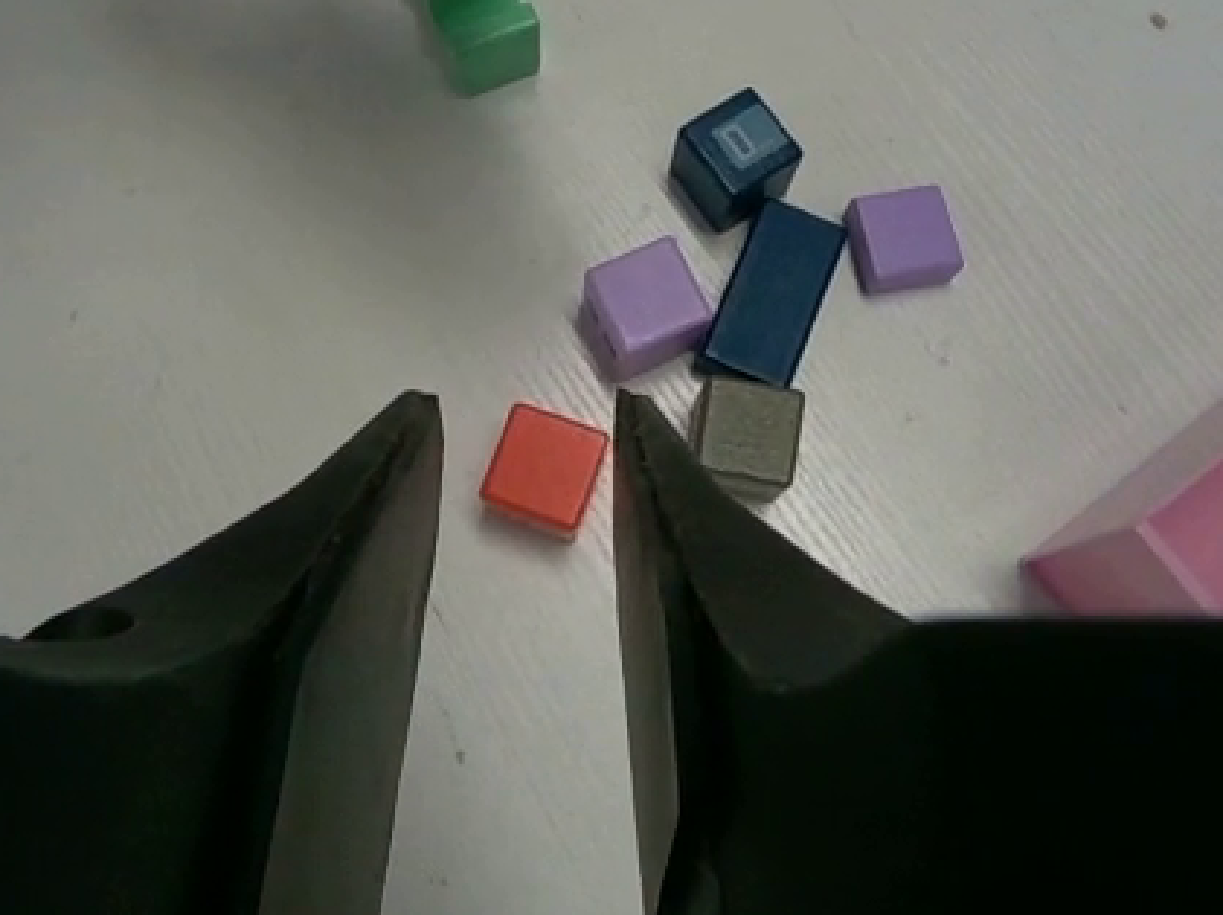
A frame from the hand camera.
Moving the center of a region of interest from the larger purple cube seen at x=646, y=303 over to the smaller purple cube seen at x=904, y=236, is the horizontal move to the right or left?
right
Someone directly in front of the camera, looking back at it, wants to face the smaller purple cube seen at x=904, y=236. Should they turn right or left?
left
